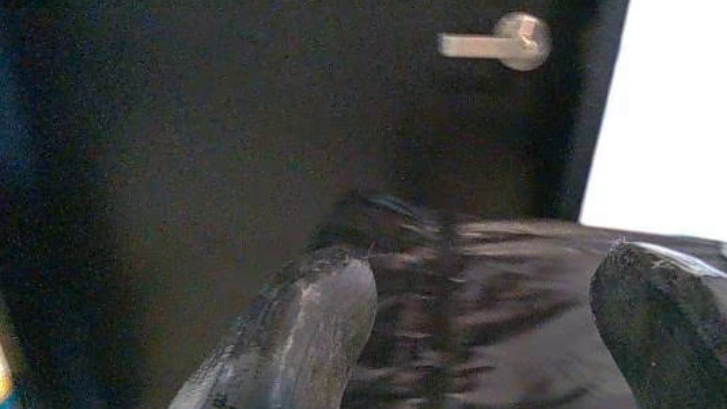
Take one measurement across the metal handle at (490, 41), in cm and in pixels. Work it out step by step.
True size: about 13.2 cm
Opposite edges: (439, 41), (549, 41)
Apparent size = 549 - 439 = 110 px
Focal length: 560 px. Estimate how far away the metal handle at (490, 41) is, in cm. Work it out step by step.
Distance = focal length * true size / apparent size = 560 * 13.2 / 110 = 67.2 cm
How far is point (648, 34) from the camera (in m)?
0.607
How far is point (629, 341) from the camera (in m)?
0.089
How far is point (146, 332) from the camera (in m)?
0.894
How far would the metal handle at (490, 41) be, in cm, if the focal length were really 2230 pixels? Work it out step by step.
Distance = focal length * true size / apparent size = 2230 * 13.2 / 110 = 267.6 cm
